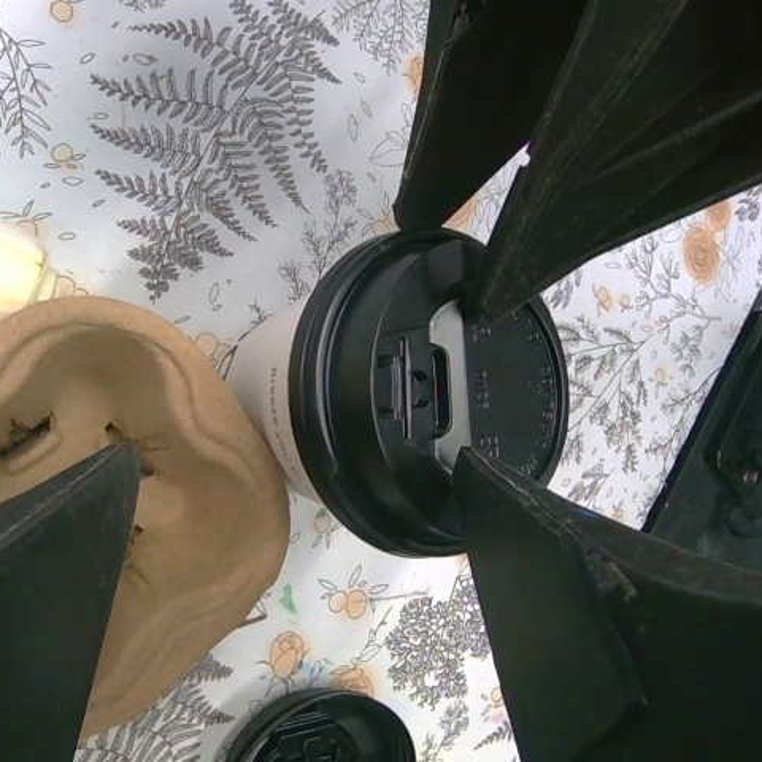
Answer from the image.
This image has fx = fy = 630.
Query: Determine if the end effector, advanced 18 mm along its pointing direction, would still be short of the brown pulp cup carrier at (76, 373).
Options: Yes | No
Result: Yes
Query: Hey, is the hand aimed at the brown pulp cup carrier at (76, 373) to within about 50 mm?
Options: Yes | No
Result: No
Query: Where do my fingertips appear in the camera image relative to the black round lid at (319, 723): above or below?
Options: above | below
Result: above
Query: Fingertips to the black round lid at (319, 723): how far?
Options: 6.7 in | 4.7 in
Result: 6.7 in
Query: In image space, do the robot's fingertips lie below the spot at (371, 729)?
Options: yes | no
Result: no
